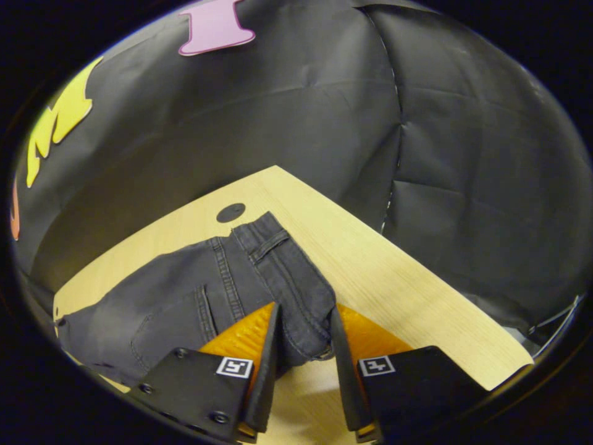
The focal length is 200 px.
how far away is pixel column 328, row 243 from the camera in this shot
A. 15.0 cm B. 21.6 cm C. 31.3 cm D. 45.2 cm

B

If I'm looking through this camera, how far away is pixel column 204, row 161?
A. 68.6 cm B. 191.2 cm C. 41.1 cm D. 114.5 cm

C

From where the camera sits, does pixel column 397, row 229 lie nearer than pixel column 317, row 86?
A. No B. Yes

A

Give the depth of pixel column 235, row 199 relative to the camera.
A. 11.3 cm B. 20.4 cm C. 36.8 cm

C

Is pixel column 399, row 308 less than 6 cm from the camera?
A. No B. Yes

A

